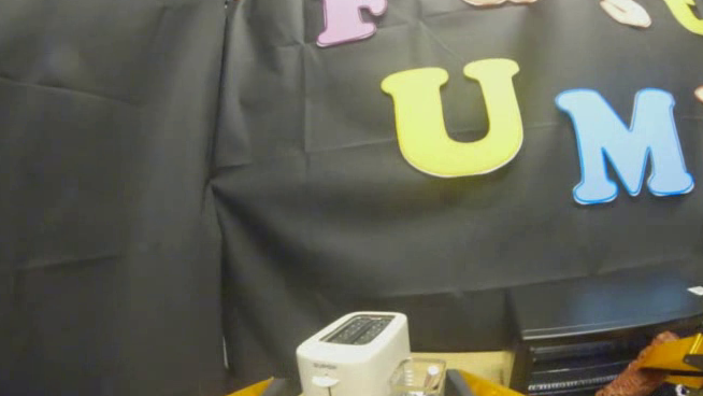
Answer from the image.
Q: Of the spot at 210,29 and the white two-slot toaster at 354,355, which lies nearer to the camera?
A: The white two-slot toaster at 354,355.
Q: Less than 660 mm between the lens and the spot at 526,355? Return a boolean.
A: True
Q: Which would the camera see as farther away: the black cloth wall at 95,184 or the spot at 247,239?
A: The spot at 247,239.
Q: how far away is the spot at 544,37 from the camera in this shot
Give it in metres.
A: Around 0.772 m.
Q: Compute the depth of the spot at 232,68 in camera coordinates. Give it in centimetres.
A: Around 101.8 cm.
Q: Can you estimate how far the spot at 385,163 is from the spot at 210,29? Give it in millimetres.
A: Around 883 mm.
